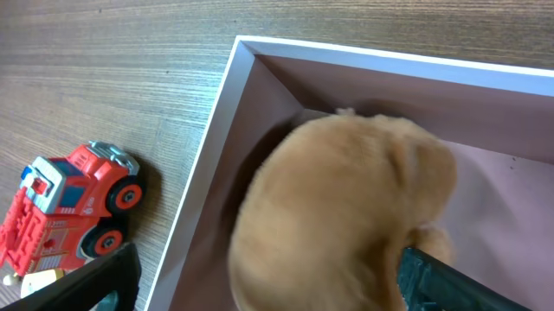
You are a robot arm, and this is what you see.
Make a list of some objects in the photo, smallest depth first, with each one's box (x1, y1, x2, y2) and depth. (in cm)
white box: [146, 36, 554, 311]; 10.9 cm
red toy fire truck: [0, 141, 145, 276]; 19.6 cm

